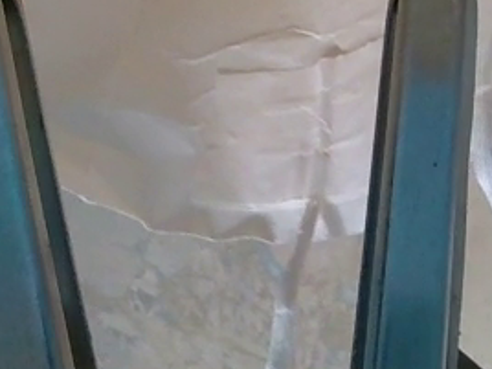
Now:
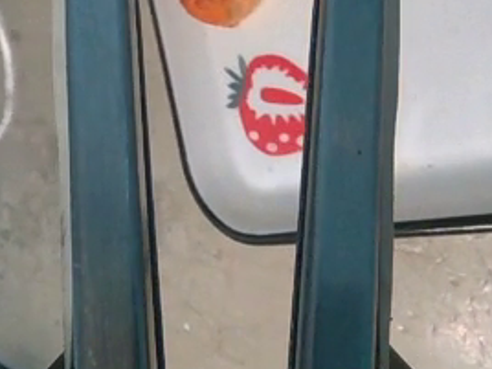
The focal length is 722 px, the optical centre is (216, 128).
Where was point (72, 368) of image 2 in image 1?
on the gripper
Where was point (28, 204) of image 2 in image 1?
[191, 283]
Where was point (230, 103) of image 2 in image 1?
out of view
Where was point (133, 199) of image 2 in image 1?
moved
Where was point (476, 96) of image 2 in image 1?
out of view
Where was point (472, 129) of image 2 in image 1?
out of view
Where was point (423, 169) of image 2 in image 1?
out of view
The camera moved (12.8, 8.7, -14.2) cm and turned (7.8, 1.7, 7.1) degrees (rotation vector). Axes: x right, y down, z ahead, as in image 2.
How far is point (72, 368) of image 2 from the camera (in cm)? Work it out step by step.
Same point in image 1: it moves with the camera, so can't triangulate
Depth by eye ≈ 7.7 cm
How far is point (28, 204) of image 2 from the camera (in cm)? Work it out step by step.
Same point in image 1: (191, 283)
Lens distortion: small
With the camera's turn undone = (191, 283) rotated by (-7.8, -1.7, -7.1) degrees = (195, 393)
Parallax in y = 393 - 204 = 189 px
Pixels from centre = 393 - 128 = 265 px
Depth = (focal length · move down - pixels from centre · move ahead) / parallax = (722 · 8.7 - 265 · (-14.2)) / 189 = (6281.4 - (-3763)) / 189 = 10044.4 / 189 = 53.1 cm
